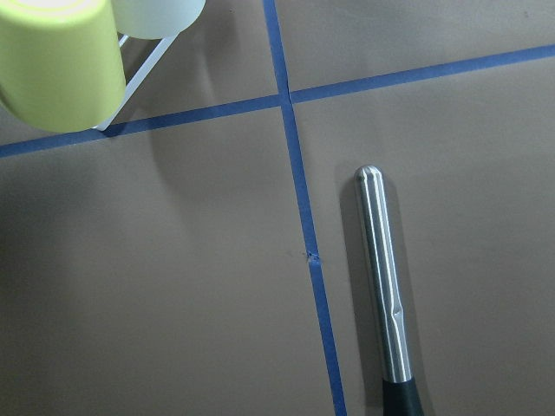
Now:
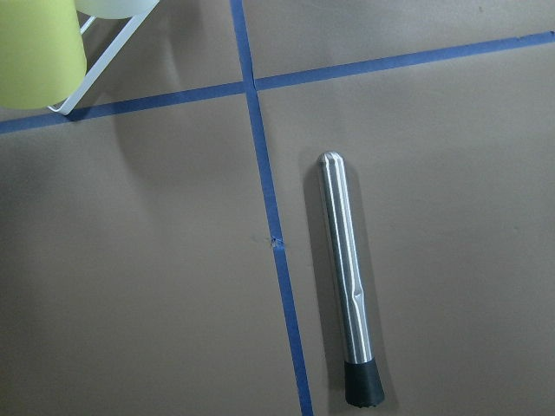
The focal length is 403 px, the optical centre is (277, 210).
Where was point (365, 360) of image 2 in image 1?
[404, 380]
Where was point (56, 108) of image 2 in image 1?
[94, 126]
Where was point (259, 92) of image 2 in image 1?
[295, 105]
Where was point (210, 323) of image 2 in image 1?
[245, 339]
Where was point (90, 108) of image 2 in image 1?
[126, 124]
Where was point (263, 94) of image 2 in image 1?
[298, 106]
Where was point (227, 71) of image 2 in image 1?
[262, 84]
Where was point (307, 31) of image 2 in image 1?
[343, 42]
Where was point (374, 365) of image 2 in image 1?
[413, 385]
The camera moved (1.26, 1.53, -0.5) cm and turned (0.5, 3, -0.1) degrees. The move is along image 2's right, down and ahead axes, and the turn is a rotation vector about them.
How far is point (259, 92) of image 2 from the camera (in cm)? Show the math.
Same point in image 1: (295, 105)
Lens distortion: small
With the camera's turn undone = (295, 105) rotated by (-0.5, -3, 0.1) degrees = (274, 109)
Parallax in y = 109 - 92 = 17 px
Pixels from centre = 109 - 210 = -101 px
Depth = (focal length * move down - pixels from centre * move ahead) / parallax = (403 * 1.53 - (-101) * (-0.5)) / 17 = (616.59 - 50.5) / 17 = 566.09 / 17 = 33.3 cm
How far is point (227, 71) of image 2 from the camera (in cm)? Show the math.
Same point in image 1: (262, 84)
Lens distortion: small
With the camera's turn undone = (262, 84) rotated by (-0.5, -3, 0.1) degrees = (241, 87)
Parallax in y = 87 - 71 = 16 px
Pixels from centre = 87 - 210 = -123 px
Depth = (focal length * move down - pixels from centre * move ahead) / parallax = (403 * 1.53 - (-123) * (-0.5)) / 16 = (616.59 - 61.5) / 16 = 555.09 / 16 = 34.7 cm
